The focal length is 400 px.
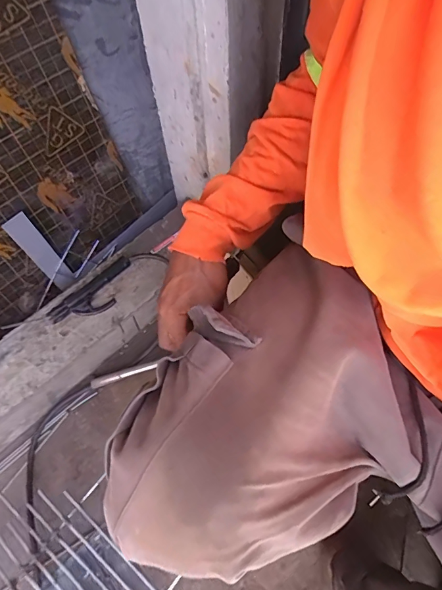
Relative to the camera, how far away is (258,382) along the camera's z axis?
10.47 inches

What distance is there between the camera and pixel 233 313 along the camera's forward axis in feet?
1.073

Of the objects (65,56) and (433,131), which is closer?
(433,131)

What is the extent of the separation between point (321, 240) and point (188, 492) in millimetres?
204

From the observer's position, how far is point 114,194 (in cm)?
92.1

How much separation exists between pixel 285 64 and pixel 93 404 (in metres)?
0.697

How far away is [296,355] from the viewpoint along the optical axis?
0.912 ft

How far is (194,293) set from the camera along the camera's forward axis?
0.409 meters

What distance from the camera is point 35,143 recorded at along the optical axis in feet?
2.430

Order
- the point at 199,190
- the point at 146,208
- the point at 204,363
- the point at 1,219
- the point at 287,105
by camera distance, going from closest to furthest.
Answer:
1. the point at 204,363
2. the point at 287,105
3. the point at 1,219
4. the point at 199,190
5. the point at 146,208

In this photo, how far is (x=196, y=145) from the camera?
76.5 centimetres

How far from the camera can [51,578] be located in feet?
1.180

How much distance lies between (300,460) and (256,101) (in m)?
0.543

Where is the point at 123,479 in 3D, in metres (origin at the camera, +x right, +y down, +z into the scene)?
(-0.059, 0.113, 0.243)

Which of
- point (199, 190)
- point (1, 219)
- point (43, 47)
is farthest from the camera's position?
point (199, 190)

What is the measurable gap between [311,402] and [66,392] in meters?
0.683

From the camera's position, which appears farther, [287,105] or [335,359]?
[287,105]

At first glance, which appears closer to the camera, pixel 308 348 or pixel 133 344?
pixel 308 348

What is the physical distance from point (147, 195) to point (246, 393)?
843mm

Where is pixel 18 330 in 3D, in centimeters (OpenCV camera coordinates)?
(-40.8, 7.2, 79.8)

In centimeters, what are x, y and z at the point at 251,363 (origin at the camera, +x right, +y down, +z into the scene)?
(2.1, 4.7, 27.5)

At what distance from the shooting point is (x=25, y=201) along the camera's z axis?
78.3cm

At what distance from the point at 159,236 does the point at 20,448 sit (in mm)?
520
